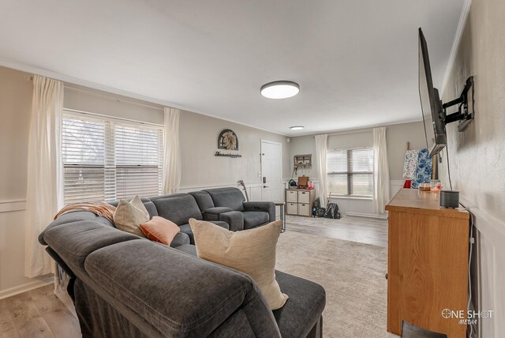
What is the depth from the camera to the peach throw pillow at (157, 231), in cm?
207.2
